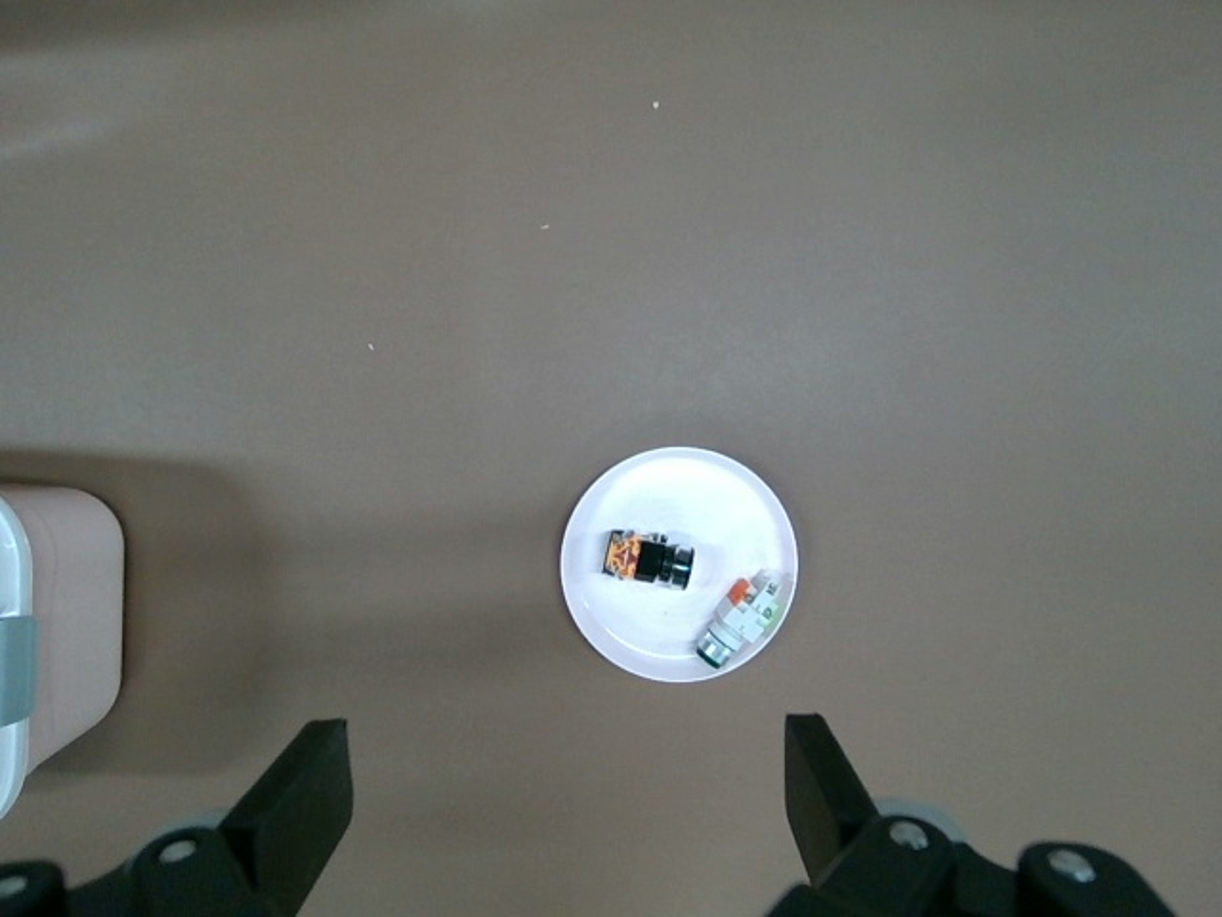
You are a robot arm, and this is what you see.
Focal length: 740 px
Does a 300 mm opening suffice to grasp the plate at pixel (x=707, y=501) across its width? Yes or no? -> yes
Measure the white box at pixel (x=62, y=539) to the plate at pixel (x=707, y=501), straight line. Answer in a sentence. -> It comes to 462 mm.
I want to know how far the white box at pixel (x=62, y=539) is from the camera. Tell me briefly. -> 506 mm or so.
